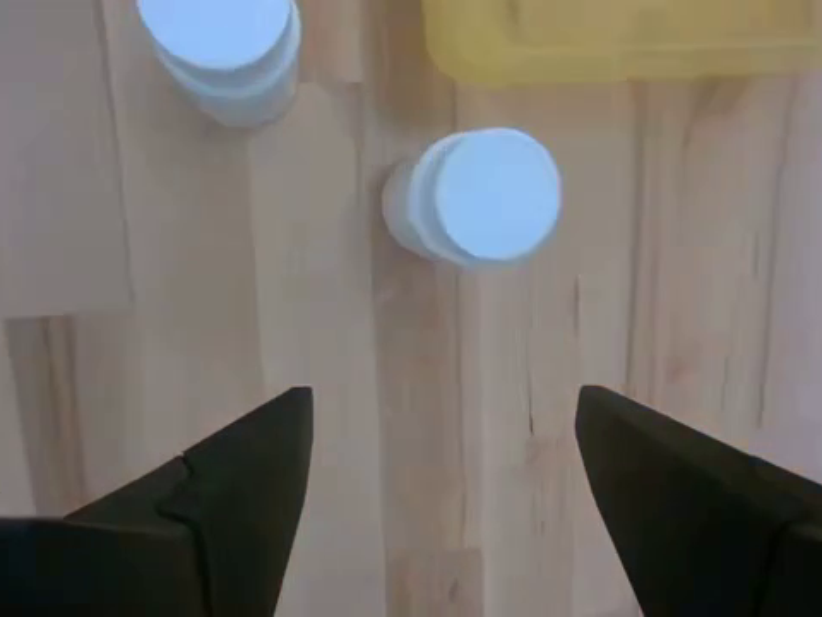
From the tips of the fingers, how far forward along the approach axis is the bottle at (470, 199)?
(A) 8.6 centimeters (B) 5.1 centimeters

B

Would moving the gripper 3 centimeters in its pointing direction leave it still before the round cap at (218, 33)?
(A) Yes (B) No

A

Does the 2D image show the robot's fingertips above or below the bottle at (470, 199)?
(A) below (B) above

A

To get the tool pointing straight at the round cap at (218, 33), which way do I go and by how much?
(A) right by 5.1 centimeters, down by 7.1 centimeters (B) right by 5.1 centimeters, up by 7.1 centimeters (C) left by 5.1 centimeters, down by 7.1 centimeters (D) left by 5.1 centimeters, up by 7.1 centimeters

D

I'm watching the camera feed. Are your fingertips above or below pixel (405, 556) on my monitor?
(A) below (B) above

B

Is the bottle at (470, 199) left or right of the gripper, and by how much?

right by 0.9 centimeters

